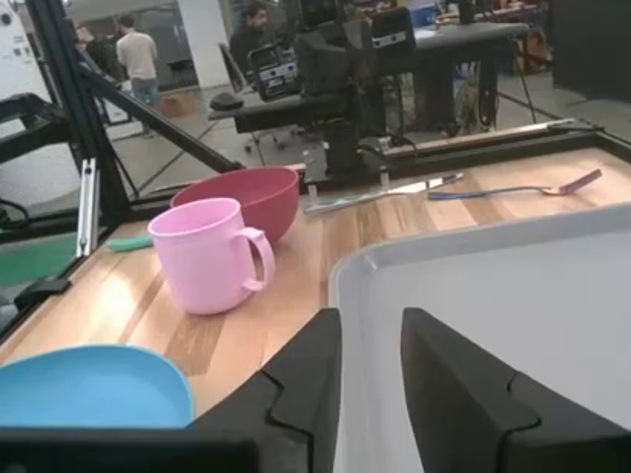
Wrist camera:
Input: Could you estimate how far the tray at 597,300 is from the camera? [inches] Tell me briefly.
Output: The tray at 597,300 sits about 14.9 inches away.
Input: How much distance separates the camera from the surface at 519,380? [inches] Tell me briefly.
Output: About 2.8 inches.
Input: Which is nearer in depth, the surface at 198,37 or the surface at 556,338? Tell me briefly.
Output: The surface at 556,338.
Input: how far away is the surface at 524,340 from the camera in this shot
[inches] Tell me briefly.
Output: It's 13.9 inches away.
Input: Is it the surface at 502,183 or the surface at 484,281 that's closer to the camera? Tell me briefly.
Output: The surface at 484,281, by the look of it.
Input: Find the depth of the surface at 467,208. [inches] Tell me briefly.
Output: About 23.4 inches from the camera.
